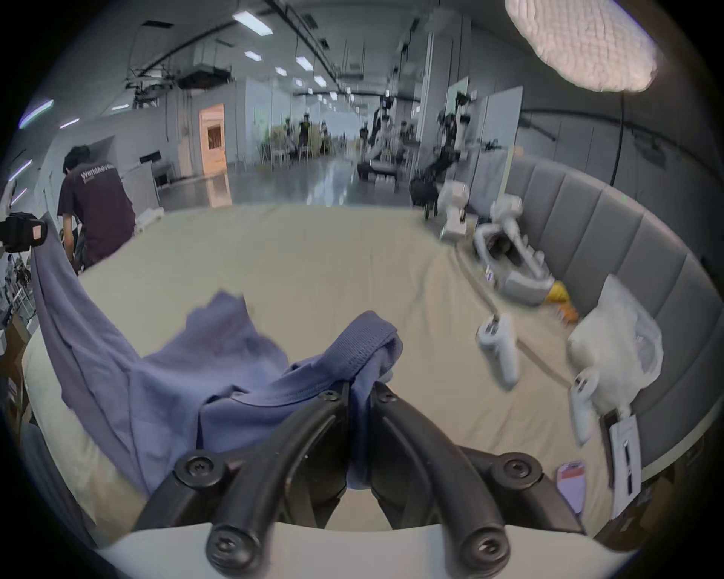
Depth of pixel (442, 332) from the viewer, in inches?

14.0in

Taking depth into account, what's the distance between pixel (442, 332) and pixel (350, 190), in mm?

3090mm

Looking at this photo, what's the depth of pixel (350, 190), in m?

3.001m

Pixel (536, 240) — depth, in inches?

23.1in

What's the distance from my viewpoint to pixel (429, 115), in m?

3.890m

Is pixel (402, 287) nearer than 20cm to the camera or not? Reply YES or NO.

NO

